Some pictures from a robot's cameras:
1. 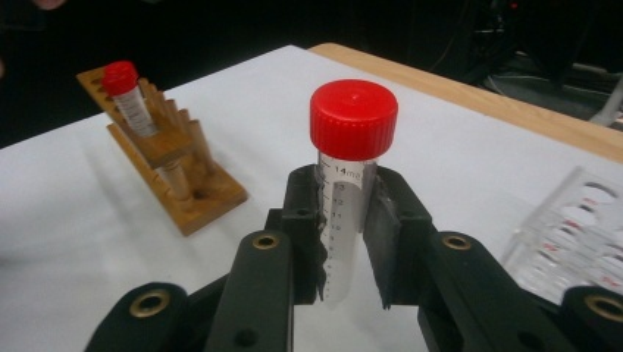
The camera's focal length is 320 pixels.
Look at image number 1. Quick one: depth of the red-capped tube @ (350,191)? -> 73 mm
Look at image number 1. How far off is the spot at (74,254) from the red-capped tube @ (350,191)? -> 306 mm
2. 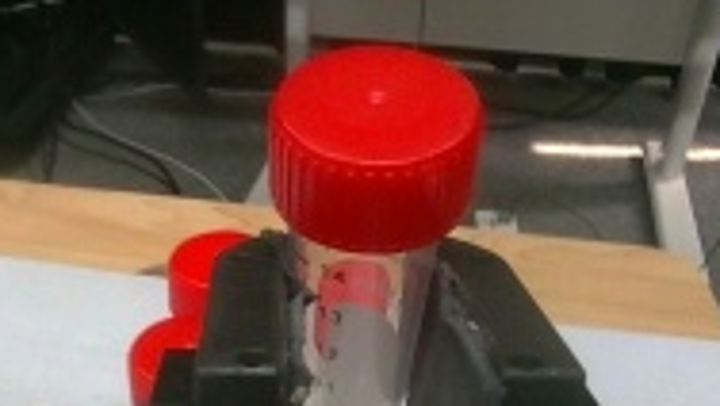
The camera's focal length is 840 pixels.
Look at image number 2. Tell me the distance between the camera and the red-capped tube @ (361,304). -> 75 mm
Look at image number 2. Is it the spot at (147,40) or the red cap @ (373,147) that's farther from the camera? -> The spot at (147,40)
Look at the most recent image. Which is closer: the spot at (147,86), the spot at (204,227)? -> The spot at (204,227)
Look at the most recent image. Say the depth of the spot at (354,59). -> 75 mm
